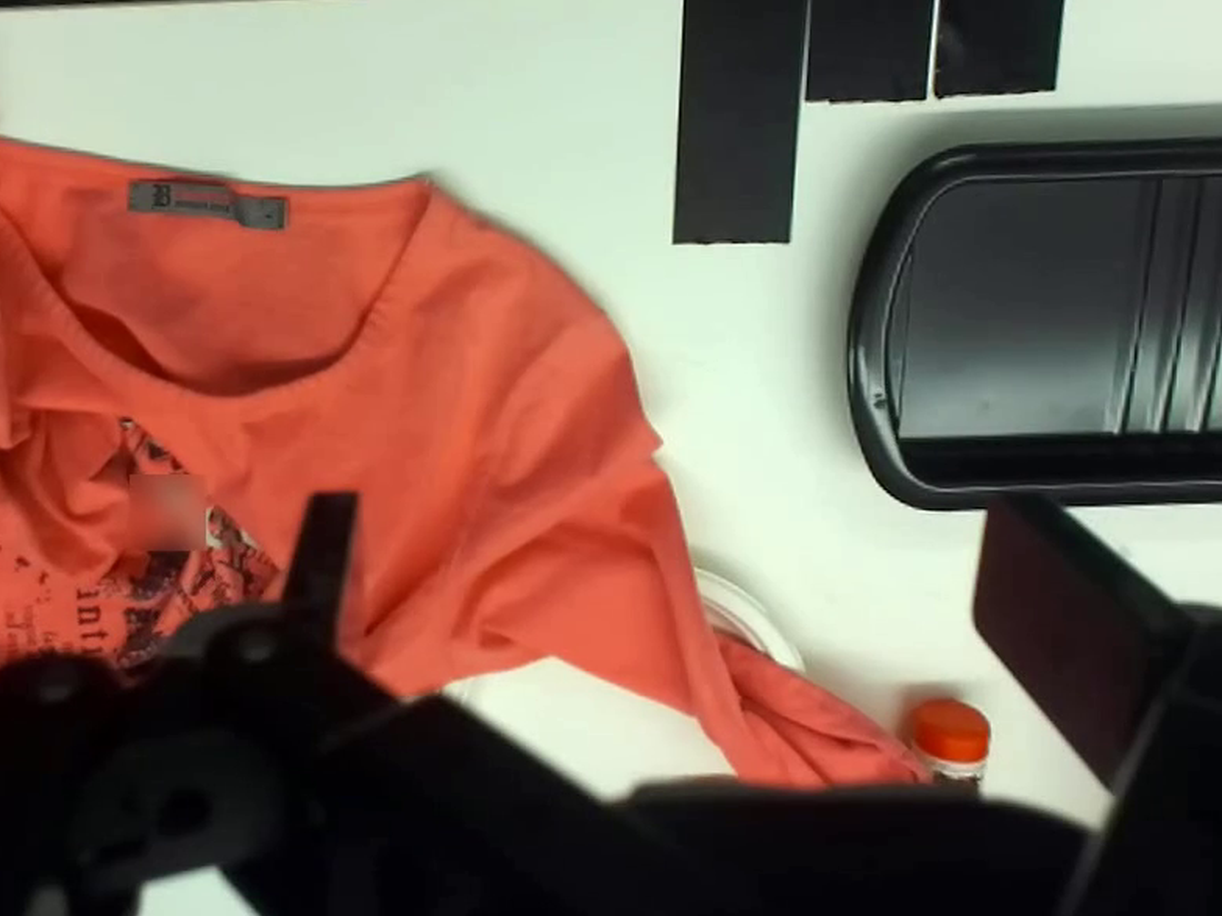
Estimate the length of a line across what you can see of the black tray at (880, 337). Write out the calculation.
Real size ≈ 15.3 cm
Edge pixels: (1139, 140), (1148, 504)
Size in the image = sqrt((1148 - 1139)^2 + (504 - 140)^2) = 364 px
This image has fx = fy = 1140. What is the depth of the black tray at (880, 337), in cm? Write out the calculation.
Depth = focal length * real size / size in the image = 1140 * 15.3 / 364 = 47.9 cm
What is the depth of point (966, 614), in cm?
53.3
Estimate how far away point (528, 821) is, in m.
0.085
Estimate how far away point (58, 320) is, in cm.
47.8
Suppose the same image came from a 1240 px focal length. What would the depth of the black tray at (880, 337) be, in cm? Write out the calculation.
Depth = focal length * real size / size in the image = 1240 * 15.3 / 364 = 52.1 cm
